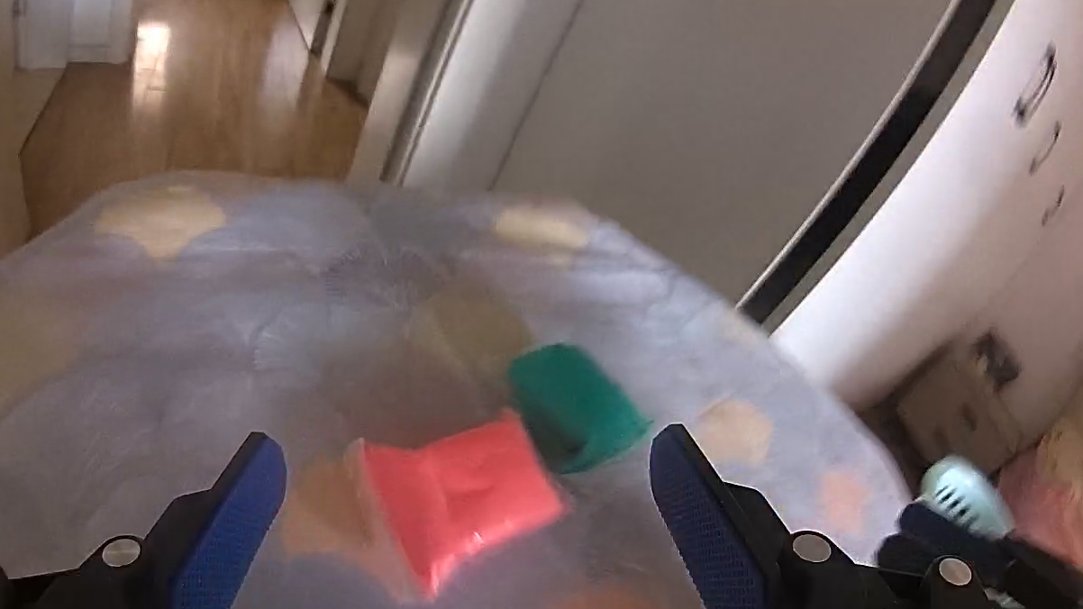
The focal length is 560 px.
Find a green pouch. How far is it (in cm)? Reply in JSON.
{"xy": [575, 410], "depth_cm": 20.5}
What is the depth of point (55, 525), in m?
0.124
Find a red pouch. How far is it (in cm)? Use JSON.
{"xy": [463, 502], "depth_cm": 16.6}
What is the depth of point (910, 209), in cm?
49.1
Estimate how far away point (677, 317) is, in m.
0.309
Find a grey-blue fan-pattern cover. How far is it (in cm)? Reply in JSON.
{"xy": [111, 383], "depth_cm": 16.3}
